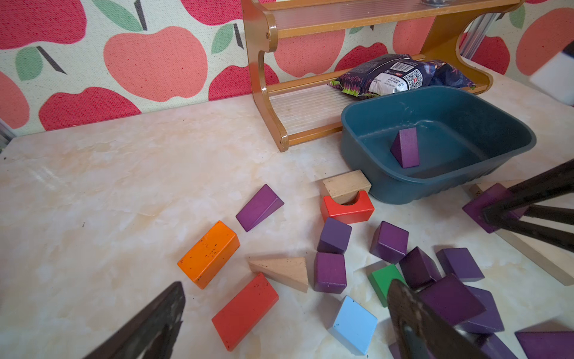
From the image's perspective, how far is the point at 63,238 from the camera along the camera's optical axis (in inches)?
10.08

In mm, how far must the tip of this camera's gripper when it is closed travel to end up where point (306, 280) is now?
113

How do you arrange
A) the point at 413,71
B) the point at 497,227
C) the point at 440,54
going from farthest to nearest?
the point at 440,54 → the point at 413,71 → the point at 497,227

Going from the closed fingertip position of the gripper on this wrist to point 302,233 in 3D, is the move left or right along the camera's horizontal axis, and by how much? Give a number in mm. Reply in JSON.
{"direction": "right", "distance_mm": 24}

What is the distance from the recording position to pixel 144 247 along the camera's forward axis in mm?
248

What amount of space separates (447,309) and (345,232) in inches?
4.02

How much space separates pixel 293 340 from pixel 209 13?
1.671 feet

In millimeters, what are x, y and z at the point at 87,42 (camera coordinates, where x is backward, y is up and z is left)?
(-361, 222, 352)

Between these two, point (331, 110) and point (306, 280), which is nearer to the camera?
point (306, 280)

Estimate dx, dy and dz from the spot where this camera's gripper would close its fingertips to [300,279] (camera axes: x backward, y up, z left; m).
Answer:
(-0.101, -0.045, -0.016)

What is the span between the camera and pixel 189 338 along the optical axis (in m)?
0.192

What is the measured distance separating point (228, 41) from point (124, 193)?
34.4 cm

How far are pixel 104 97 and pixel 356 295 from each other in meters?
0.568

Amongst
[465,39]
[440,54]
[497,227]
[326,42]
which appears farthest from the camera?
[465,39]

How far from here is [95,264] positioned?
23.6 centimetres

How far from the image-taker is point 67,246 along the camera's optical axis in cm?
24.9

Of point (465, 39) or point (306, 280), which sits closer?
point (306, 280)

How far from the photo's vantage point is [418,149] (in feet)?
1.029

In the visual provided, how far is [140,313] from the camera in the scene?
74mm

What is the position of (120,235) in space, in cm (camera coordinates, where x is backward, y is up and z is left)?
(-25.8, -7.3, 20.9)

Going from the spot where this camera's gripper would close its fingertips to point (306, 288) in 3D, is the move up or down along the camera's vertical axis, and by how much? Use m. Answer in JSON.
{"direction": "down", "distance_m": 0.056}

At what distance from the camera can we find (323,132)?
1.157 ft

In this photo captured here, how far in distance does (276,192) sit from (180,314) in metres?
0.213

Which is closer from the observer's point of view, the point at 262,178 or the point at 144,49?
the point at 262,178

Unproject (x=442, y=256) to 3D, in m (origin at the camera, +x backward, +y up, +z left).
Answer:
(-0.230, -0.088, -0.183)

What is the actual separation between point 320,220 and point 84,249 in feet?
0.968

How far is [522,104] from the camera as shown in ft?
1.424
